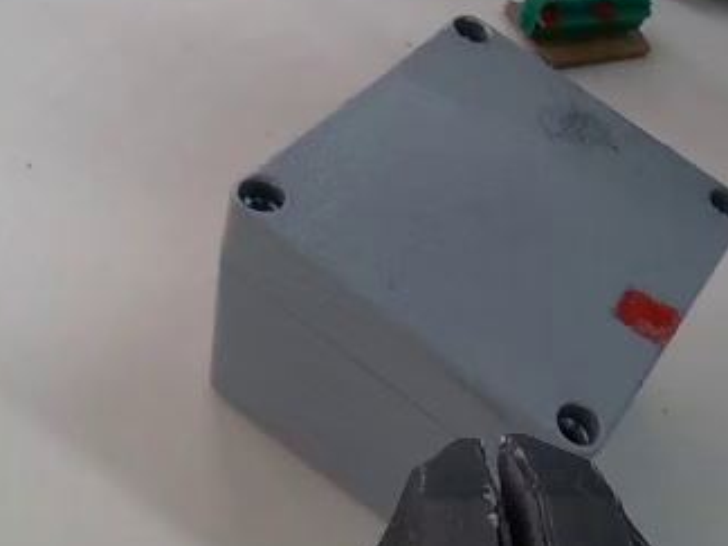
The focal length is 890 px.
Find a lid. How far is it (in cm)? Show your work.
Pixel: (488, 176)
Endpoints: (322, 124), (658, 357)
Size in pixels = sqrt((658 - 322)^2 + (357 - 124)^2) = 409 px
Real size: about 7.0 cm
Depth = focal length * real size / size in pixels = 890 * 7.0 / 409 = 15.2 cm
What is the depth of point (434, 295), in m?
0.140
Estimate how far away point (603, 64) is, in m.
0.278
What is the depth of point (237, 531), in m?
0.167
